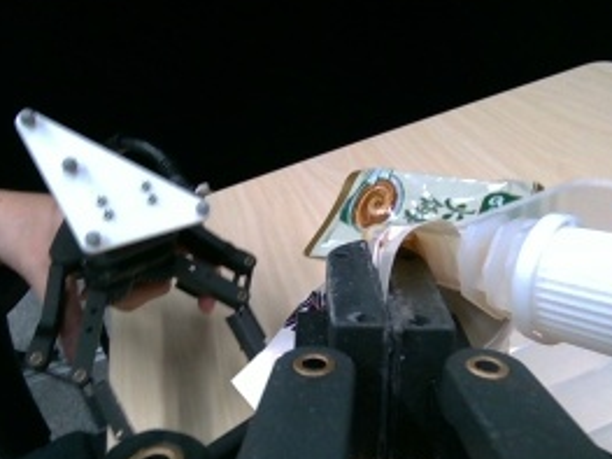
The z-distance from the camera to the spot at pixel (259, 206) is 19.9 inches.
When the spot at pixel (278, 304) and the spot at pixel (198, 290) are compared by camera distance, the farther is the spot at pixel (278, 304).
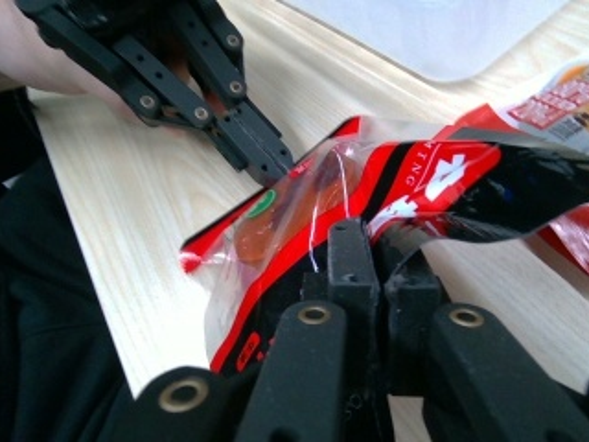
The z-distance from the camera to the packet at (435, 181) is 3.4 inches.
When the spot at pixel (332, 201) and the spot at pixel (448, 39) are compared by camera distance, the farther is the spot at pixel (448, 39).
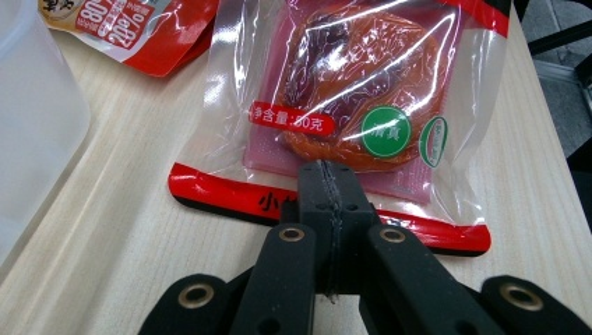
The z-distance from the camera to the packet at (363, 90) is 4.0 inches.
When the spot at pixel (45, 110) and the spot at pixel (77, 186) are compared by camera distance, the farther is the spot at pixel (77, 186).
